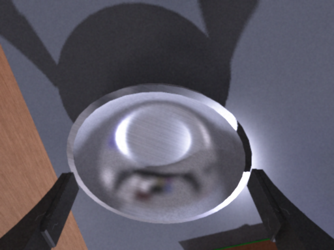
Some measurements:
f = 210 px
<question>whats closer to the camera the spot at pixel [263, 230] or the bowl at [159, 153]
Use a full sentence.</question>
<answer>In the comparison between the spot at pixel [263, 230] and the bowl at [159, 153], the closer to the camera is the bowl at [159, 153].</answer>
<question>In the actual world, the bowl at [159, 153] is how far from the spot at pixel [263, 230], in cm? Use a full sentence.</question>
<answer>The distance from the bowl at [159, 153] to the spot at pixel [263, 230] is 11.8 centimetres.</answer>
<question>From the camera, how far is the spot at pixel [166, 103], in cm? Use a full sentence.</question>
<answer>From the viewpoint of this photo, the spot at pixel [166, 103] is 10.8 centimetres away.</answer>
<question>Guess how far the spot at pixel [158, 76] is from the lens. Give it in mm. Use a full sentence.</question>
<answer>From where the picture was taken, the spot at pixel [158, 76] is about 105 millimetres away.</answer>
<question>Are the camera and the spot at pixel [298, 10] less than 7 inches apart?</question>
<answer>yep</answer>
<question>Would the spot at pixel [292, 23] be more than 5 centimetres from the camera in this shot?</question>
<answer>yep</answer>
